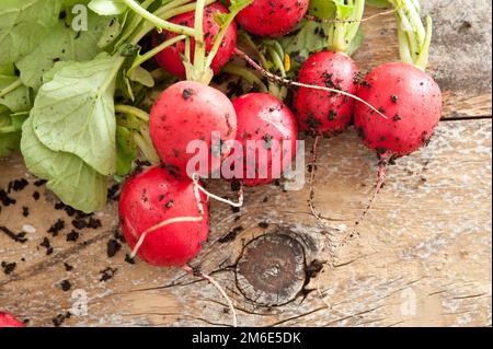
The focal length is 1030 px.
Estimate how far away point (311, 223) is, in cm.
38.4
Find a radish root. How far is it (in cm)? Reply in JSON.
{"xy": [301, 84], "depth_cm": 35.5}
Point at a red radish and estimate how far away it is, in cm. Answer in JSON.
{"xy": [161, 208], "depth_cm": 35.0}
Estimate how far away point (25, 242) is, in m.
0.378
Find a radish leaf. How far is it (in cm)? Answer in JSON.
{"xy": [64, 173], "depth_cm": 35.4}
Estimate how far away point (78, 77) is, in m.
0.350
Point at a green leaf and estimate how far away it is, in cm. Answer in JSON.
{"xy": [80, 112], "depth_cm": 34.9}
